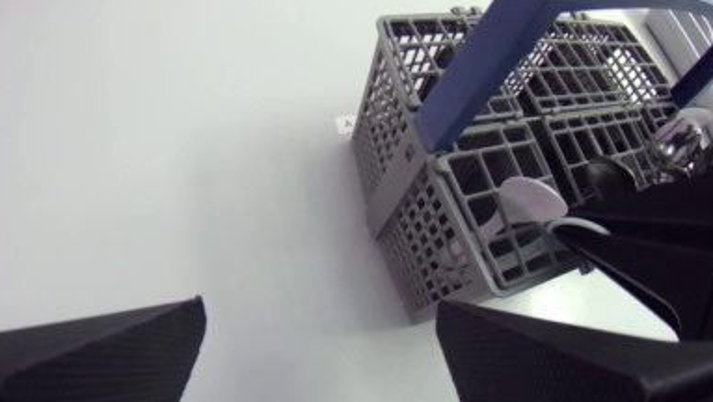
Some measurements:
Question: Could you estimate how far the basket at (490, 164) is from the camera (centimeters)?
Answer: roughly 17.8 cm

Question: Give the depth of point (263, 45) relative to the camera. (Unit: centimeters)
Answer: roughly 33.5 cm

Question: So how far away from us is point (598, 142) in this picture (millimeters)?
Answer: roughly 208 mm

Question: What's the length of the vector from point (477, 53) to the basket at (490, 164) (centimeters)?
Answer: roughly 5.9 cm

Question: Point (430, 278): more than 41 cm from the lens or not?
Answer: no

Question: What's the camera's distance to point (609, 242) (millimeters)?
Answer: roughly 138 mm

